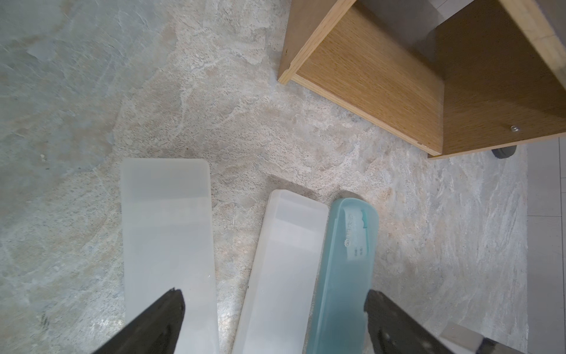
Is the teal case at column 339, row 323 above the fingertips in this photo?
No.

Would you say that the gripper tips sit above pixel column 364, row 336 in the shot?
Yes.

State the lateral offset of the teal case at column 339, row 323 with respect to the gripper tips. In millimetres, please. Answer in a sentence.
It's 77 mm right.

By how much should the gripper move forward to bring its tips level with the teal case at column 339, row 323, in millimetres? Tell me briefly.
79 mm from the fingertips.

